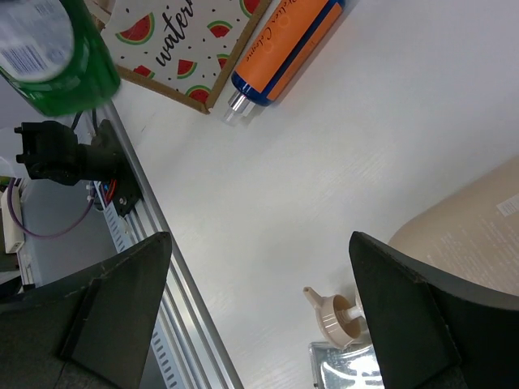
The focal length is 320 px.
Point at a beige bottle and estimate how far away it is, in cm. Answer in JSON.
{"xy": [470, 235], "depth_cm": 20.9}
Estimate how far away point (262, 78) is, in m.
0.339
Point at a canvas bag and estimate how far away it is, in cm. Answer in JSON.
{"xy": [174, 40], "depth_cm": 38.6}
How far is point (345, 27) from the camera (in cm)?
33.6
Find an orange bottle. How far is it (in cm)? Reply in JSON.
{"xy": [284, 44], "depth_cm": 32.4}
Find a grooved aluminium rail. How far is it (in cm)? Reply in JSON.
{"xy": [191, 305], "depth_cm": 45.0}
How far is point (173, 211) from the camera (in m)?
0.486
